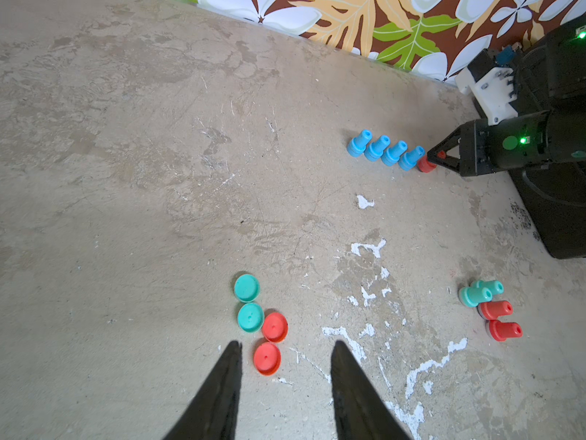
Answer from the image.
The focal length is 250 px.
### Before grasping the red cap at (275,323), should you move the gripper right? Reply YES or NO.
NO.

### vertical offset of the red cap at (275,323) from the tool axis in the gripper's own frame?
Down 118 mm.

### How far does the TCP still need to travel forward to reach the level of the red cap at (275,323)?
118 mm.

